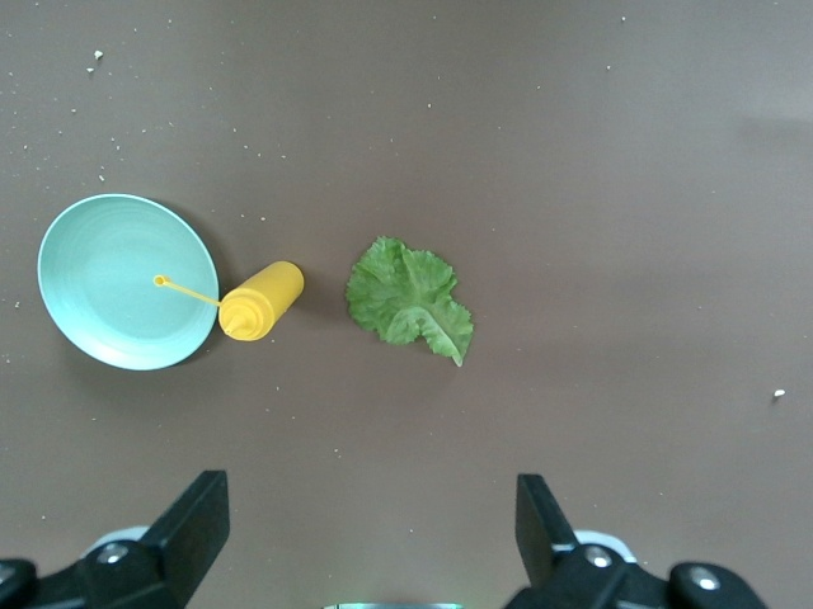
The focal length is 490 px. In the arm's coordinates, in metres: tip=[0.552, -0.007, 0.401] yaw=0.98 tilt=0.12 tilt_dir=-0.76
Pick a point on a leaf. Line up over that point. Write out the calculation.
Leaf: pixel (410, 298)
Spot straight below the gripper: (403, 278)
Gap right in the picture ≈ 0.008 m
Gap up in the picture ≈ -0.023 m
Picture right, in the arm's axes = (cos(yaw), sin(yaw)) = (cos(0.98), sin(0.98)) = (0.557, 0.830)
Picture up, in the arm's axes = (-sin(yaw), cos(yaw)) = (-0.830, 0.557)
Move = gap right × picture right + gap up × picture up = 0.008 × (0.557, 0.830) + (-0.023) × (-0.830, 0.557) = (0.024, -0.006) m
Target = tip + move = (0.552, -0.007) + (0.024, -0.006) = (0.576, -0.013) m
Distance to move = √(0.024² + (-0.006)²) = 0.025 m
Lined up before moving (within 0.02 m)? 0.025 ≥ 0.02, so no
